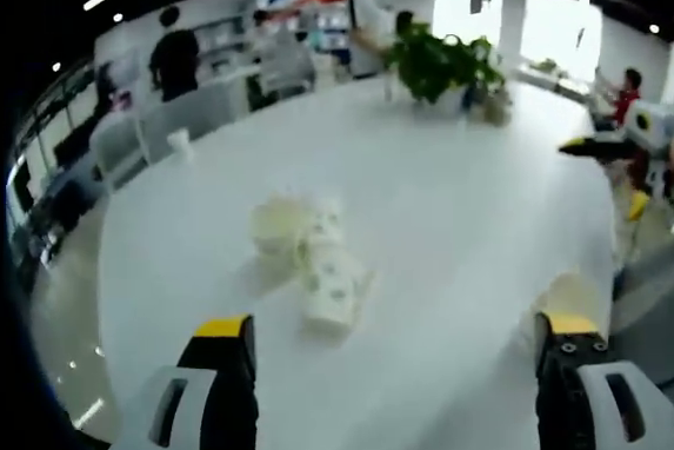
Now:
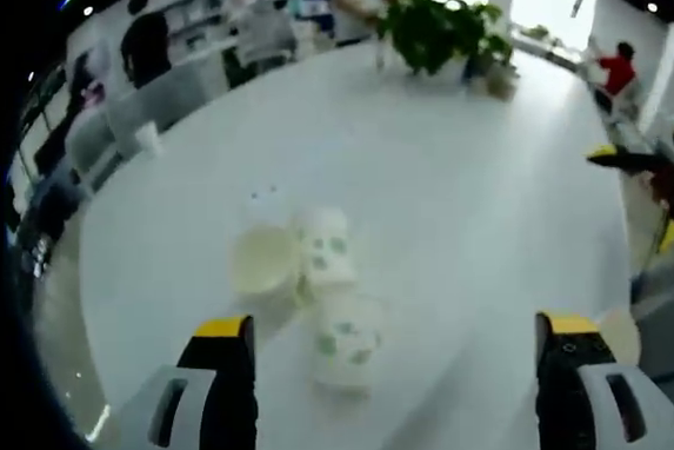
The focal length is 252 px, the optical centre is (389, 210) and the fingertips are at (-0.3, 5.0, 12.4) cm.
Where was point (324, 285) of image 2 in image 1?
[320, 246]
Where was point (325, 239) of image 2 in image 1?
[326, 215]
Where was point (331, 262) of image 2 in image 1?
[328, 231]
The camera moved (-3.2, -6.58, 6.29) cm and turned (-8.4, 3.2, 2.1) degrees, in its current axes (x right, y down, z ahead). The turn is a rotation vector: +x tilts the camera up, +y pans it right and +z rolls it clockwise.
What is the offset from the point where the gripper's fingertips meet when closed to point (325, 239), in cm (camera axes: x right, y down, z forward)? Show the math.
Match in image 1: (326, 215)
Lens distortion: small
With the camera's turn undone = (326, 215) rotated by (8.4, -3.2, -2.1) degrees = (310, 180)
Shift in y = 180 − 239 = -59 px
Pixels from centre = 180 − 210 = -30 px
Depth = (focal length × move down − pixels from centre × move ahead) / shift = (252 × (-6.58) − (-30) × 6.29) / (-59) = (-1658.16 − (-188.7)) / (-59) = -1469.46 / (-59) = 24.9 cm
Right of the camera ≈ -6.5 cm
Down from the camera ≈ 3.0 cm
From the fingertips = (right, down, depth) − fingertips = (-6.5, 3.0, 24.9) − (-0.3, 5.0, 12.4) = (-6.2, -2.0, 12.5) cm
If I closed now, would that point be between the fingertips? no
